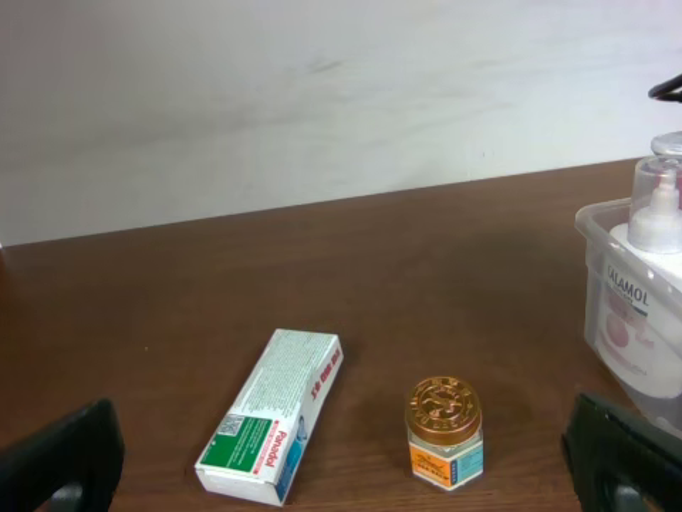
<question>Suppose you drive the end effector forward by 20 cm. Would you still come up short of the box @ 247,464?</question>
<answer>No.</answer>
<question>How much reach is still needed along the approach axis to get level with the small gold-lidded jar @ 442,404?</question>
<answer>Roughly 11.2 cm.</answer>
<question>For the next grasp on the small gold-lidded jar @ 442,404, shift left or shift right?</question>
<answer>Right.</answer>
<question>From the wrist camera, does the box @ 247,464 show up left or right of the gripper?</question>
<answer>Left.</answer>
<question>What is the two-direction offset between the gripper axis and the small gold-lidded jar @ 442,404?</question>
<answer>Right 4.9 cm; down 10.3 cm.</answer>
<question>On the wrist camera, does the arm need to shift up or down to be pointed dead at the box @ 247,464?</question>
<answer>Down.</answer>
